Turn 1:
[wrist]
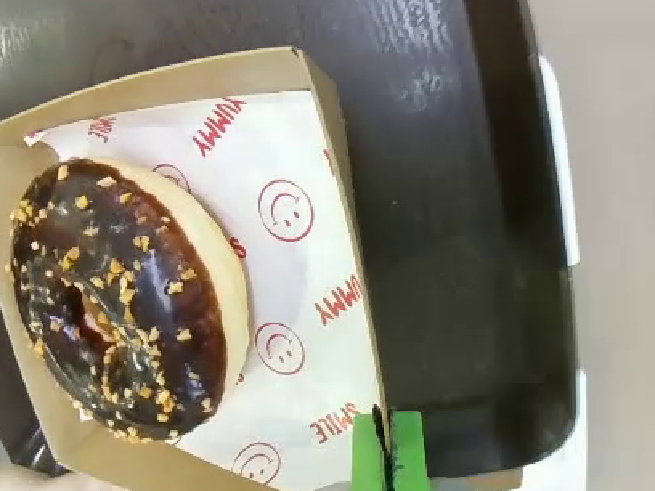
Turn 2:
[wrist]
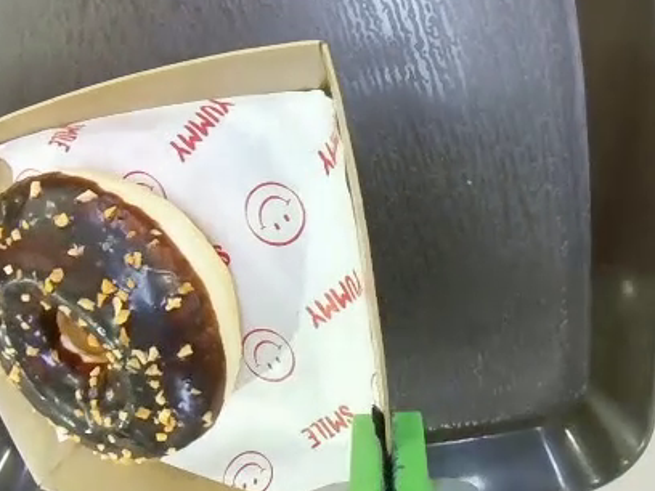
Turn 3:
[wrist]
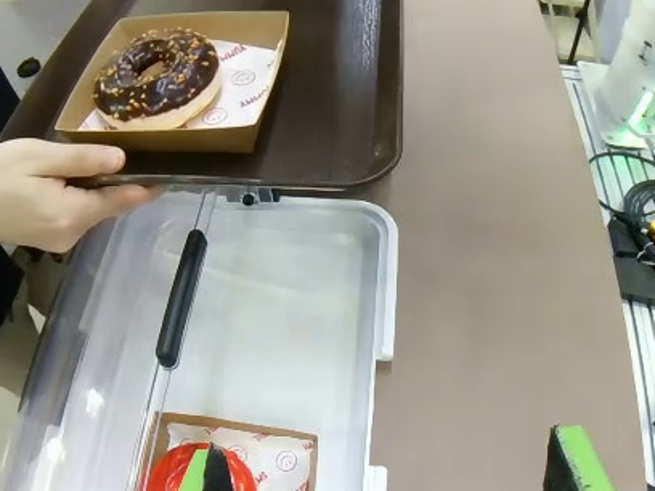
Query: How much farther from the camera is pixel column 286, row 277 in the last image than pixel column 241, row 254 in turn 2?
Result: 0.430 meters
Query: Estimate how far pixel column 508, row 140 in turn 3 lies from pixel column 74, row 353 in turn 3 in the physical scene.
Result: about 0.558 meters
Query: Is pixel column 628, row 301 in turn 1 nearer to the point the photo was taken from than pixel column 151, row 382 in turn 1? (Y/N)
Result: N
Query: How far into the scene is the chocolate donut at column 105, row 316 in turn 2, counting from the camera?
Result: about 0.142 meters
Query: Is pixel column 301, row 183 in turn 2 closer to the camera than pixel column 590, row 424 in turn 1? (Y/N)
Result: Y
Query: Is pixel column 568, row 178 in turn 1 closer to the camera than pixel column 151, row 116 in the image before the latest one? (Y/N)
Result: N
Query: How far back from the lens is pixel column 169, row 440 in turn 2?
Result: about 0.154 meters
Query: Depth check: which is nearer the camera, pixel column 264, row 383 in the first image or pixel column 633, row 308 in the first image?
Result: pixel column 264, row 383 in the first image
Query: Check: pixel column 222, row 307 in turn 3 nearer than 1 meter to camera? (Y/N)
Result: Y
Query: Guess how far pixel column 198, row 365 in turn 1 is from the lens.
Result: about 0.146 meters
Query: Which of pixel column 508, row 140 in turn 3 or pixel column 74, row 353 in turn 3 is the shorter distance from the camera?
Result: pixel column 74, row 353 in turn 3
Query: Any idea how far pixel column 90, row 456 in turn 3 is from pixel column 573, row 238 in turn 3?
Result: about 0.548 meters
